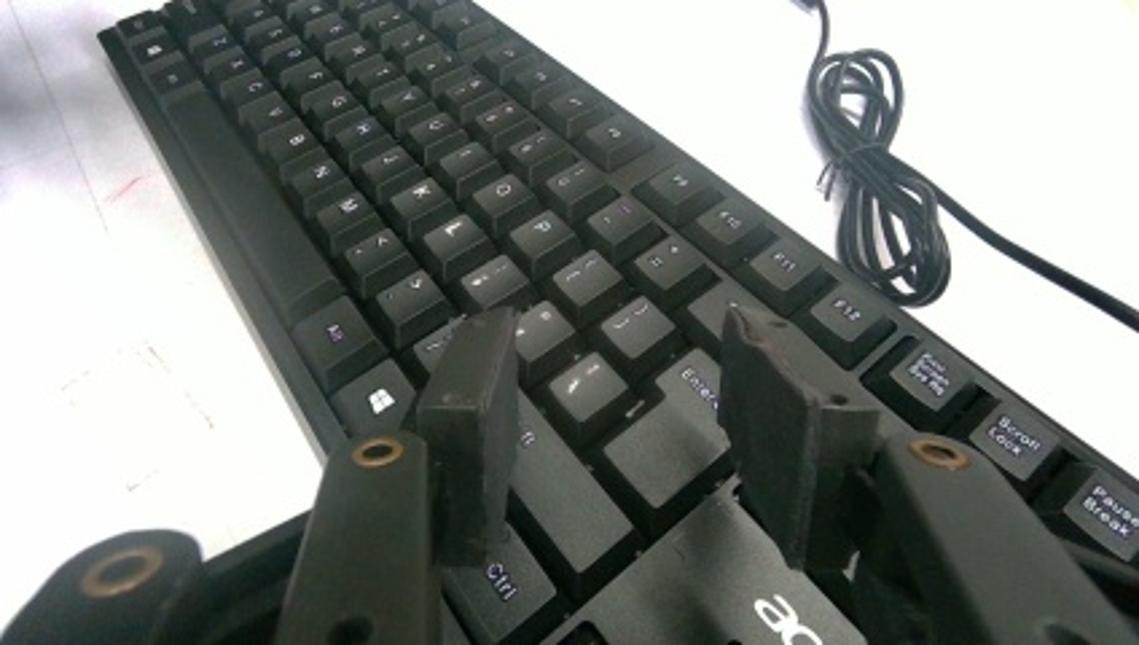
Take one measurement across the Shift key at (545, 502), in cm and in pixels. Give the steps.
True size ≈ 1.7 cm
Opposite edges: (517, 526), (584, 471)
Apparent size = √((584 − 517)² + (526 − 471)²) = 87 px
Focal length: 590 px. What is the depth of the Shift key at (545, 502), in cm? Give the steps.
Depth = focal length × true size ÷ apparent size = 590 × 1.7 ÷ 87 = 11.5 cm
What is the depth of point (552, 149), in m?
0.17
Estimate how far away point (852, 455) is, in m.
0.07
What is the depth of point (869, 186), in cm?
18.1
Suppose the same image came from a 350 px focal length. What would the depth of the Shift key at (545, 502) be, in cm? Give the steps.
Depth = focal length × true size ÷ apparent size = 350 × 1.7 ÷ 87 = 6.8 cm
